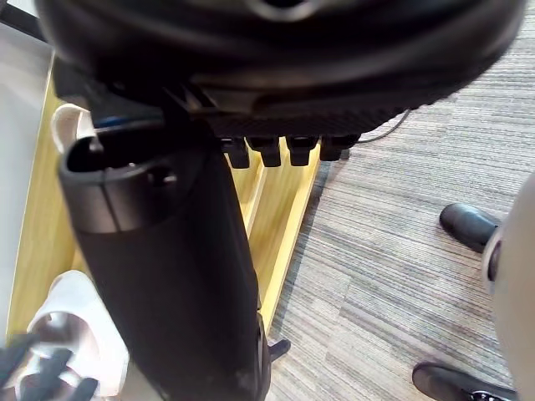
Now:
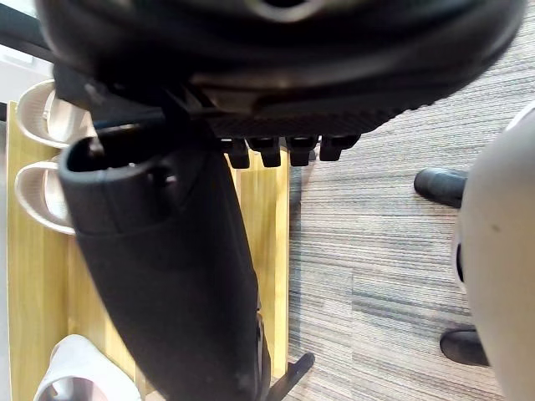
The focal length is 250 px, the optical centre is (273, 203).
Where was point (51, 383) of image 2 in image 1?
[49, 313]
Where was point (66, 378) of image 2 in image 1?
[63, 312]
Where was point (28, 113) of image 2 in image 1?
hidden
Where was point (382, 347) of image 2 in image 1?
[356, 357]
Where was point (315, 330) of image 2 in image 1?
[298, 322]
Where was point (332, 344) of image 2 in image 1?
[310, 339]
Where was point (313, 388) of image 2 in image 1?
[281, 371]
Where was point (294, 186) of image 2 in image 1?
[319, 180]
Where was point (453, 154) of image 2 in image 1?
[490, 196]
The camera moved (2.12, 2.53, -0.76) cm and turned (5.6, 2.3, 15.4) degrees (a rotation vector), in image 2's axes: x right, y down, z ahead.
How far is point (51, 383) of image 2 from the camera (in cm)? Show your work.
In image 1: (49, 313)
Lens distortion: too large to triangulate
Depth by eye ≈ 29.3 cm
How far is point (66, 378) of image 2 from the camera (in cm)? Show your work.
In image 1: (63, 312)
Lens distortion: too large to triangulate
Depth by eye ≈ 29.8 cm
